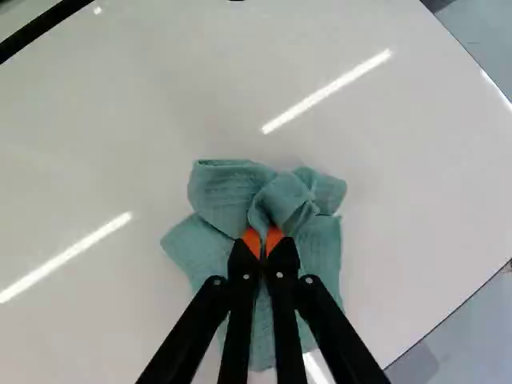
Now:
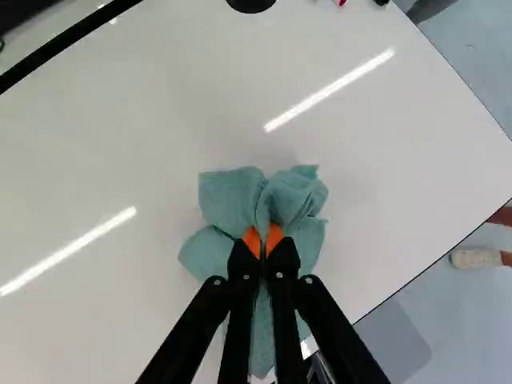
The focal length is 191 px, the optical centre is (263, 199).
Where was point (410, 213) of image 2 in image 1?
[441, 238]
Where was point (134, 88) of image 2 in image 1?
[105, 84]
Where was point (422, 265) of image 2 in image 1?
[455, 302]
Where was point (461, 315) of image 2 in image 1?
[470, 326]
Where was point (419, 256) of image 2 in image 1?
[452, 292]
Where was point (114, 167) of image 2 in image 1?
[80, 180]
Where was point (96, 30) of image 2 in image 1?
[66, 19]
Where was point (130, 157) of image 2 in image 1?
[98, 167]
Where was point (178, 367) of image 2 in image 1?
on the gripper
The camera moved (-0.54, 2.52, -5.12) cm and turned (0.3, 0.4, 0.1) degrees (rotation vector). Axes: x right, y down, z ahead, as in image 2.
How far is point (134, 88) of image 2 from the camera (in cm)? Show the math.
Same point in image 1: (105, 84)
Lens distortion: small
Without the rotation = (105, 84) rotated by (-0.3, -0.4, -0.1) degrees = (103, 85)
Parallax in x = 103 − 134 = -31 px
Pixels from centre = 103 − 263 = -160 px
Depth = (focal length × move right − pixels from centre × move ahead) ÷ parallax = (191 × (-0.54) − (-160) × (-5.12)) ÷ (-31) = (-103.14 − 819.2) ÷ (-31) = -922.34 ÷ (-31) = 29.8 cm
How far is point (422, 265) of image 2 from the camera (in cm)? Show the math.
Same point in image 1: (455, 302)
Lens distortion: too large to triangulate
Depth ≈ 25.5 cm
